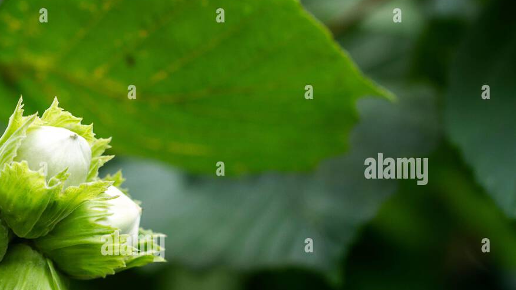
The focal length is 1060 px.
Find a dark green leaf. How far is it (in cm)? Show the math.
Pixel: (283, 198)
Opposite edges: (147, 226), (434, 141)
Size in pixels = sqrt((434 - 147)^2 + (226 - 141)^2) = 299 px
Actual size ≈ 8.9 cm
Depth = focal length * actual size / size in pixels = 1060 * 8.9 / 299 = 31.6 cm
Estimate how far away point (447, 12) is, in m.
0.328
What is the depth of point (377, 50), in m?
0.353
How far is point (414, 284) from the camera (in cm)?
37.7
